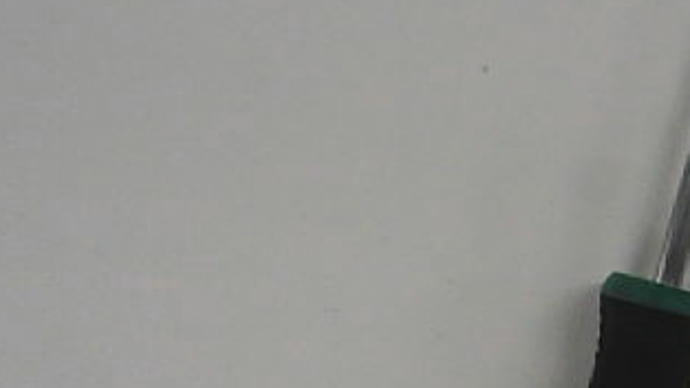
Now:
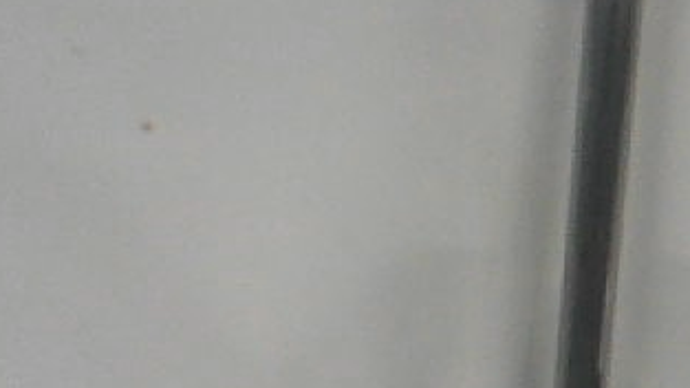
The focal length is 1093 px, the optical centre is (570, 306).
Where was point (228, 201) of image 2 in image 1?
[483, 118]
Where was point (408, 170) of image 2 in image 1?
[584, 120]
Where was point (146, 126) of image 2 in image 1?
[452, 70]
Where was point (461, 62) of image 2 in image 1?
[625, 68]
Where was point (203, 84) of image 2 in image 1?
[487, 54]
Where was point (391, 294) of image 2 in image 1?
[558, 188]
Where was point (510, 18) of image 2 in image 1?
[656, 50]
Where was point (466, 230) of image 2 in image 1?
[607, 160]
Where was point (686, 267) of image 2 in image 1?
out of view
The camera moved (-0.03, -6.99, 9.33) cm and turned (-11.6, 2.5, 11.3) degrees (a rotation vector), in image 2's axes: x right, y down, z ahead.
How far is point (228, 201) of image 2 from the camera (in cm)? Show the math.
Match in image 1: (483, 118)
Lens distortion: small
With the camera's turn undone = (483, 118) rotated by (11.6, -2.5, -11.3) degrees = (369, -94)
Shift in y = -94 - 201 = -295 px
Pixels from centre = -94 - 306 = -400 px
Depth = (focal length * move down - pixels from centre * move ahead) / shift = (1093 * (-6.99) - (-400) * 9.33) / (-295) = (-7640.07 - (-3732)) / (-295) = -3908.07 / (-295) = 13.2 cm
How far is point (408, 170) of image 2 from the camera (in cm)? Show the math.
Match in image 1: (584, 120)
Lens distortion: small
With the camera's turn undone = (584, 120) rotated by (11.6, -2.5, -11.3) degrees = (474, -112)
Shift in y = -112 - 170 = -282 px
Pixels from centre = -112 - 306 = -418 px
Depth = (focal length * move down - pixels from centre * move ahead) / shift = (1093 * (-6.99) - (-418) * 9.33) / (-282) = (-7640.07 - (-3899.94)) / (-282) = -3740.13 / (-282) = 13.3 cm
